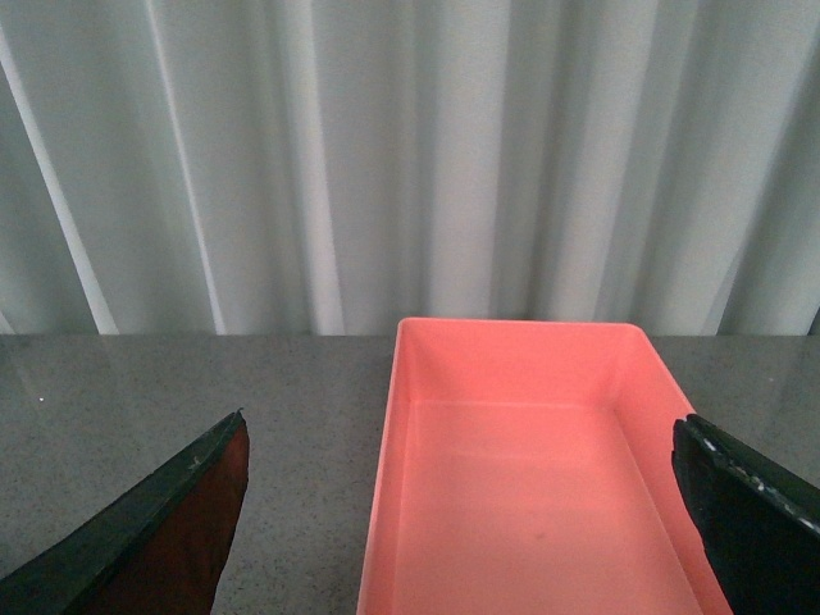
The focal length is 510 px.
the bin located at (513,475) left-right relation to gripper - Right
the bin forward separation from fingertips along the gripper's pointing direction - 25.5 centimeters
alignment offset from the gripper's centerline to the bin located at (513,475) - Right: 8.6 centimeters and down: 29.3 centimeters
